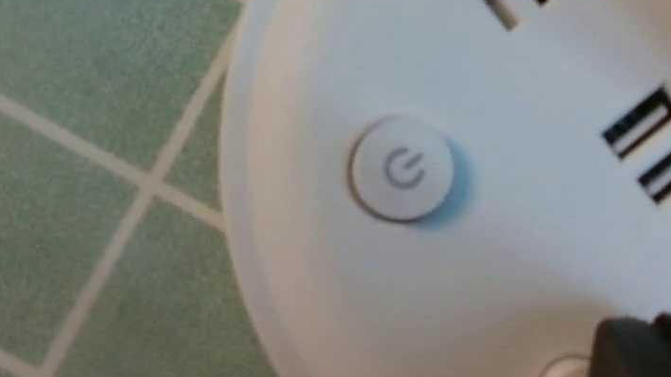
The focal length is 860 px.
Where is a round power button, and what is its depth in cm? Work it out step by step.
Position in the image: (404, 154)
Edge pixels: (355, 147), (448, 193)
Size in the image = √((448 − 355)² + (193 − 147)²) = 104 px
True size ≈ 1.4 cm
Depth = focal length × true size ÷ size in the image = 860 × 1.4 ÷ 104 = 11.6 cm
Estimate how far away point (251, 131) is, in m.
0.123
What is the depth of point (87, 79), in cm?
15.1
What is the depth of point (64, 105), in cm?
15.0
